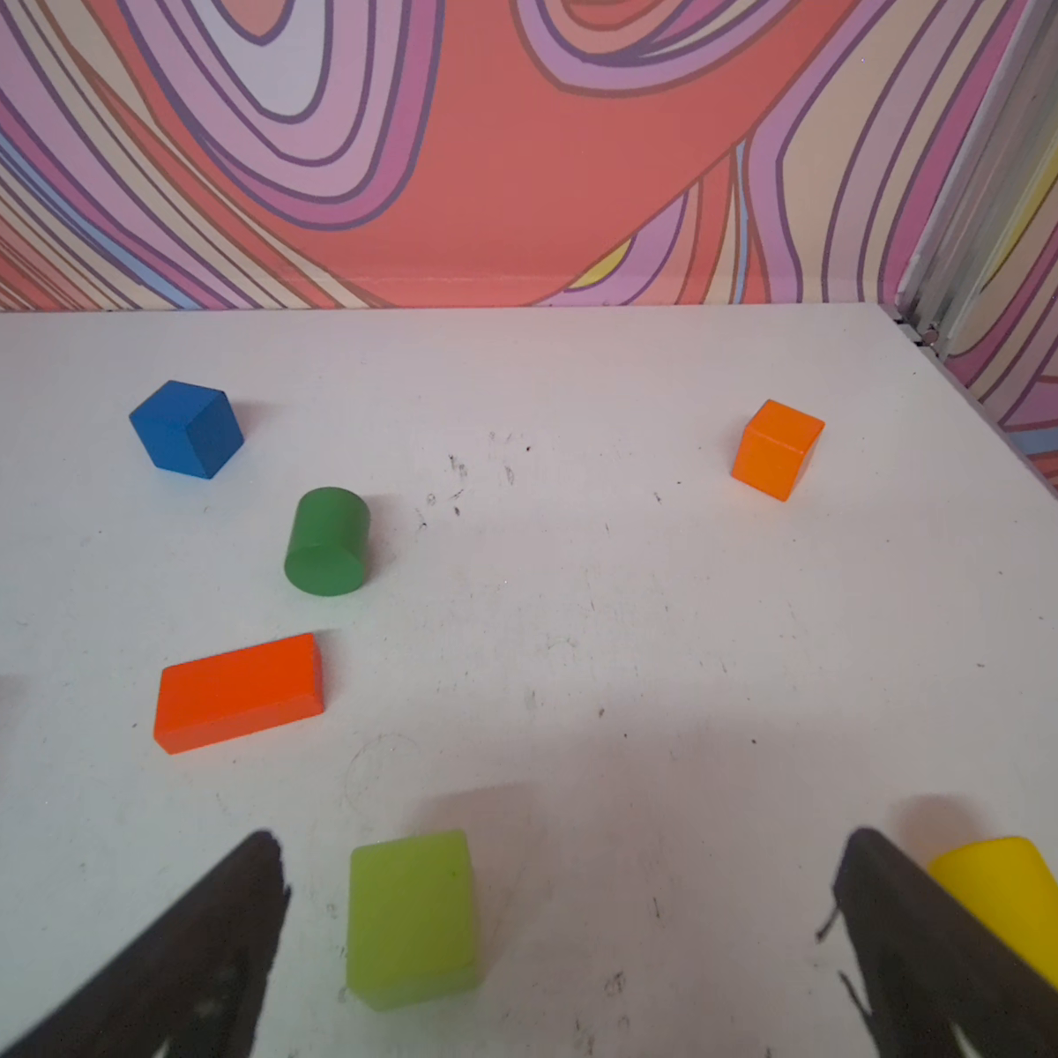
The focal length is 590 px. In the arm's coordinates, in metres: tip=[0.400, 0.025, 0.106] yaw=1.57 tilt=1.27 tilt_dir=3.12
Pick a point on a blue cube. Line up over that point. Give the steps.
Blue cube: at (187, 428)
Where the gripper would land: (542, 998)
Gap right in the image ~ -0.168 m
Gap up in the image ~ 0.191 m
Image right, in the arm's axes = (cos(yaw), sin(yaw)) = (cos(1.57), sin(1.57)) = (0.001, 1.000)
Image up, in the arm's axes = (-sin(yaw), cos(yaw)) = (-1.000, 0.001)
Move = gap right * image right + gap up * image up = -0.168 * (0.001, 1.000) + 0.191 * (-1.000, 0.001) = (-0.191, -0.168) m
New position = tip + move = (0.400, 0.025) + (-0.191, -0.168) = (0.209, -0.143) m
Length of the move = sqrt((-0.191)**2 + (-0.168)**2) = 0.254 m
Lined up to begin with (within 0.02 m)? 0.254 >= 0.02, so no
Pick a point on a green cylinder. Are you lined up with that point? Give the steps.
Green cylinder: at (329, 539)
Where the gripper would land: (542, 998)
Gap right in the image ~ -0.088 m
Gap up in the image ~ 0.130 m
Image right, in the arm's axes = (cos(yaw), sin(yaw)) = (cos(1.57), sin(1.57)) = (0.001, 1.000)
Image up, in the arm's axes = (-sin(yaw), cos(yaw)) = (-1.000, 0.001)
Move = gap right * image right + gap up * image up = -0.088 * (0.001, 1.000) + 0.130 * (-1.000, 0.001) = (-0.130, -0.088) m
New position = tip + move = (0.400, 0.025) + (-0.130, -0.088) = (0.270, -0.063) m
Length of the move = sqrt((-0.130)**2 + (-0.088)**2) = 0.157 m
Lined up (within 0.02 m)? 0.157 >= 0.02, so no
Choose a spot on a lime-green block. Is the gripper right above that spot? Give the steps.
Lime-green block: at (409, 917)
Where the gripper would land: (542, 998)
Gap right in the image ~ -0.035 m
Gap up in the image ~ 0.010 m
Image right, in the arm's axes = (cos(yaw), sin(yaw)) = (cos(1.57), sin(1.57)) = (0.001, 1.000)
Image up, in the arm's axes = (-sin(yaw), cos(yaw)) = (-1.000, 0.001)
Move = gap right * image right + gap up * image up = -0.035 * (0.001, 1.000) + 0.010 * (-1.000, 0.001) = (-0.010, -0.035) m
New position = tip + move = (0.400, 0.025) + (-0.010, -0.035) = (0.390, -0.010) m
Length of the move = sqrt((-0.010)**2 + (-0.035)**2) = 0.036 m
Lined up (within 0.02 m)? 0.036 >= 0.02, so no
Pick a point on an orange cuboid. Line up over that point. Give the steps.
Orange cuboid: at (242, 691)
Where the gripper would land: (542, 998)
Gap right in the image ~ -0.106 m
Gap up in the image ~ 0.077 m
Image right, in the arm's axes = (cos(yaw), sin(yaw)) = (cos(1.57), sin(1.57)) = (0.001, 1.000)
Image up, in the arm's axes = (-sin(yaw), cos(yaw)) = (-1.000, 0.001)
Move = gap right * image right + gap up * image up = -0.106 * (0.001, 1.000) + 0.077 * (-1.000, 0.001) = (-0.077, -0.106) m
New position = tip + move = (0.400, 0.025) + (-0.077, -0.106) = (0.323, -0.081) m
Length of the move = sqrt((-0.077)**2 + (-0.106)**2) = 0.131 m
Lined up to begin with (within 0.02 m)? 0.131 >= 0.02, so no
